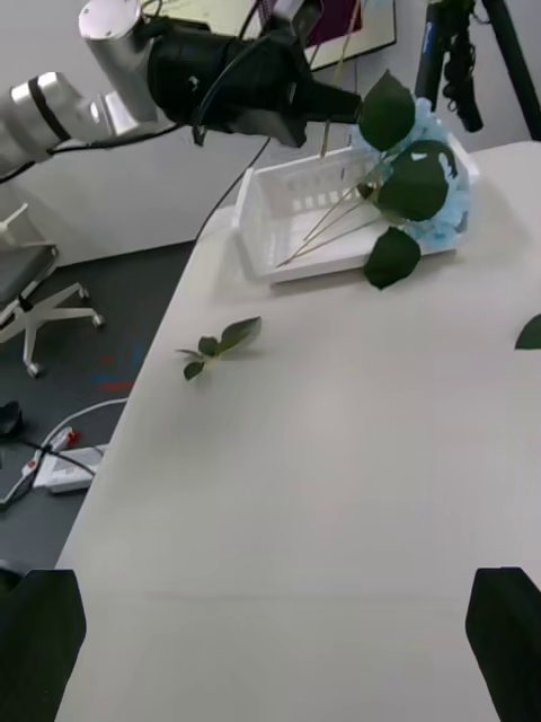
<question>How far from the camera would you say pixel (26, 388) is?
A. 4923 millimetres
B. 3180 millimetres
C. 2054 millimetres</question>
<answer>C</answer>
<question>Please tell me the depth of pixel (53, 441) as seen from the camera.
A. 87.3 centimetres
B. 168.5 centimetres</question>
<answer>B</answer>
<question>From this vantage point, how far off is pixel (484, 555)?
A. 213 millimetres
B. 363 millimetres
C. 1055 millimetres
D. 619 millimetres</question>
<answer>B</answer>
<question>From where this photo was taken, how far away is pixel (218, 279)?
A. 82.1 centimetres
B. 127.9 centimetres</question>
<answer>A</answer>
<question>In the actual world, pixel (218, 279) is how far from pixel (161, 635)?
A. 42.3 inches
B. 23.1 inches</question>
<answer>B</answer>
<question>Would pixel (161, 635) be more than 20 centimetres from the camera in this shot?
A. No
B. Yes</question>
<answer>B</answer>
